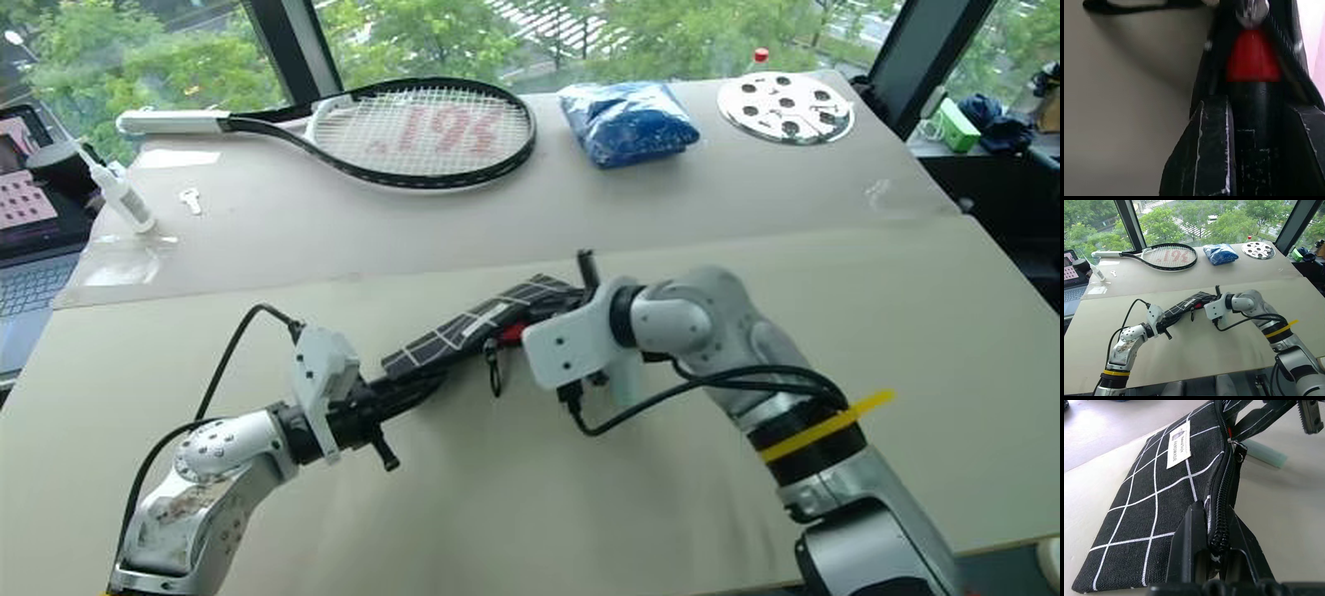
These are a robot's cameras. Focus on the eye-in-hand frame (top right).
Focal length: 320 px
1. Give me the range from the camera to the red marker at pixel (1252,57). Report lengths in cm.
8.9 centimetres
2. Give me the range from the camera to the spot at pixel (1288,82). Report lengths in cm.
9.0 centimetres
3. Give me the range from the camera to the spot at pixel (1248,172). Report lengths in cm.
8.3 centimetres
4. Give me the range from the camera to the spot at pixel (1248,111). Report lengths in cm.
8.7 centimetres
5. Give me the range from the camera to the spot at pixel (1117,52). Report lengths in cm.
10.9 centimetres
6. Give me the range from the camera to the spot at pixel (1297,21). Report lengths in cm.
9.4 centimetres
